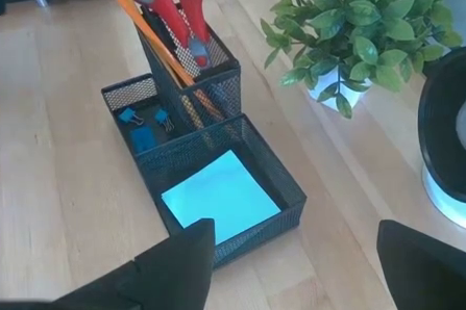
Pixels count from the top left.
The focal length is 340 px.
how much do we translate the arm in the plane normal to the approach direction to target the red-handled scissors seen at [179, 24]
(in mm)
76 mm to the left and 80 mm up
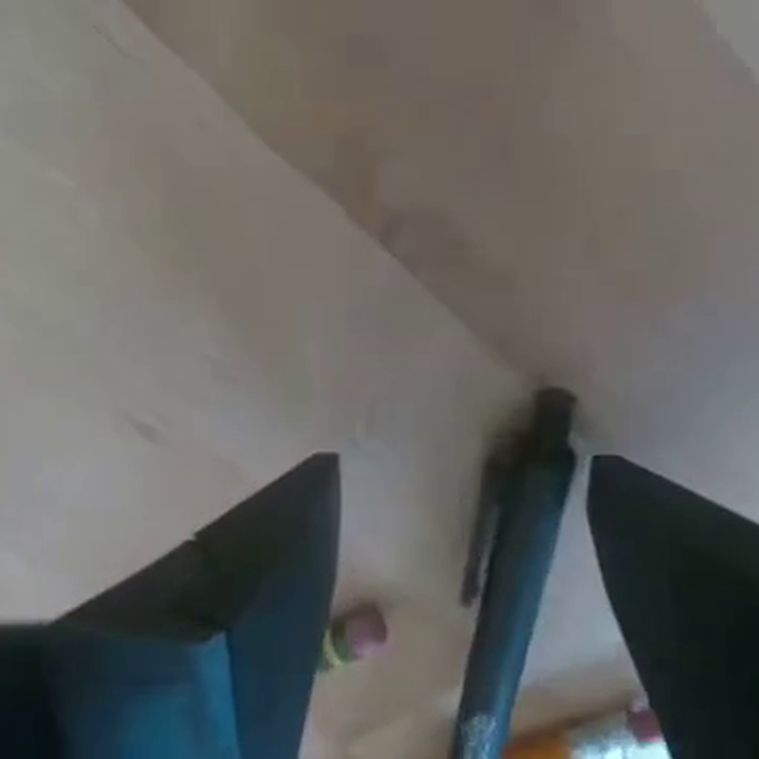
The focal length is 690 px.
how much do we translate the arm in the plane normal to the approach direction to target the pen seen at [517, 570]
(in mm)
7 mm to the right and 13 mm down
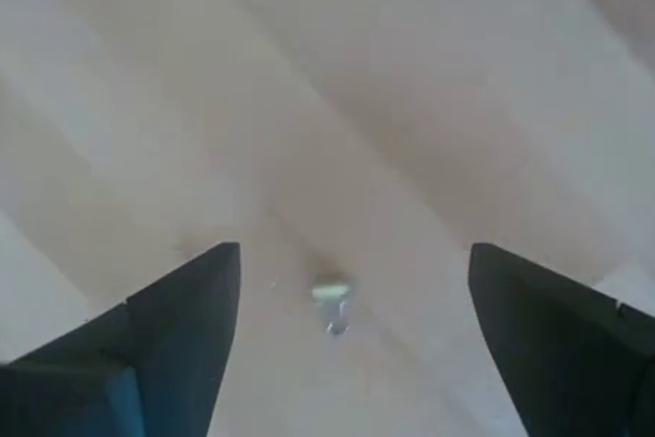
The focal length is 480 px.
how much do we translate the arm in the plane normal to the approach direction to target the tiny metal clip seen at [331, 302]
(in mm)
6 mm to the left and 61 mm down
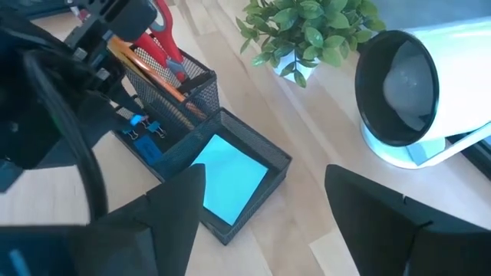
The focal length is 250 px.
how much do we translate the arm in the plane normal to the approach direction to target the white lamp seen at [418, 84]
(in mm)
150 mm to the right and 22 mm up
